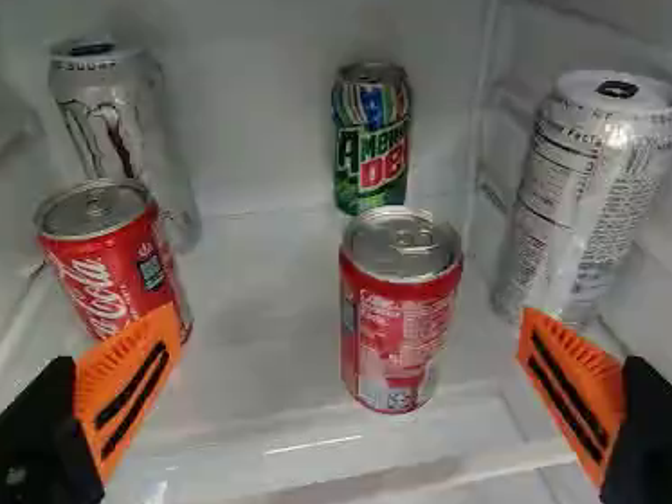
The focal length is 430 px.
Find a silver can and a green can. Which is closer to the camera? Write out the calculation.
Silver can: pixel (116, 117), depth ≈ 26.3 cm
Green can: pixel (372, 139), depth ≈ 33.3 cm
Comparison: 26.3 < 33.3
Closer: silver can
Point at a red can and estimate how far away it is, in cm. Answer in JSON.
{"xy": [399, 312], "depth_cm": 18.9}
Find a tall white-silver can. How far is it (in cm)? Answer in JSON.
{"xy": [590, 193], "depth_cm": 20.4}
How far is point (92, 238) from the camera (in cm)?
20.4
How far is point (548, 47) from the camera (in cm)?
30.3
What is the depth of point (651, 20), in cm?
22.0
